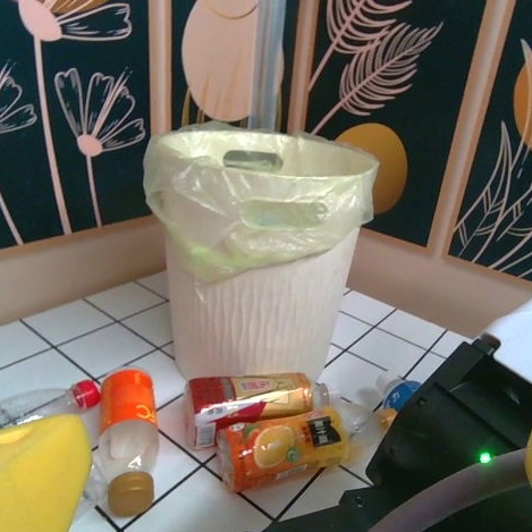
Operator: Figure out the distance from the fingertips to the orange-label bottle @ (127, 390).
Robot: Roughly 17.3 inches.
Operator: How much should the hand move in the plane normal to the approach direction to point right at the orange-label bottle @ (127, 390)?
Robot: Left by 7.5 inches, down by 9.9 inches.
